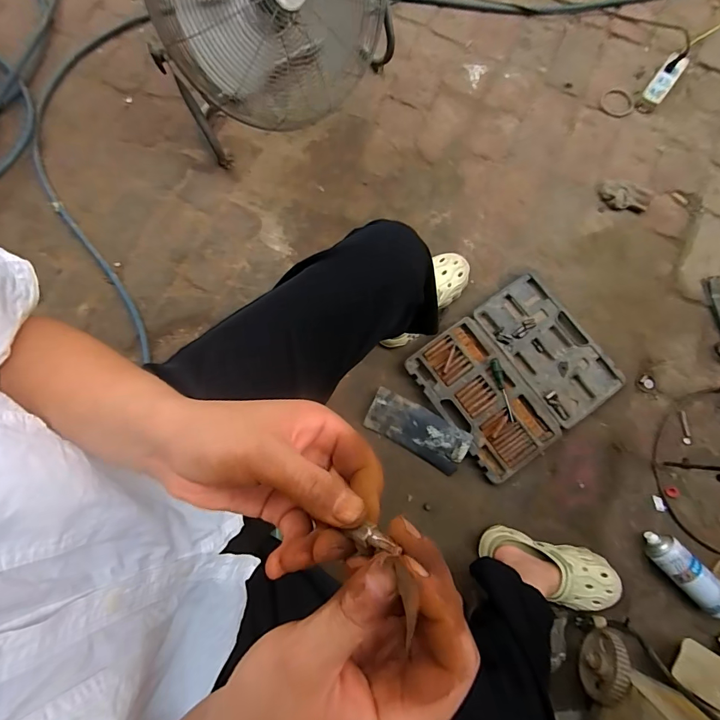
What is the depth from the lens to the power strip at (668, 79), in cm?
109.0
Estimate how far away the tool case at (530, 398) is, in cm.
93.8
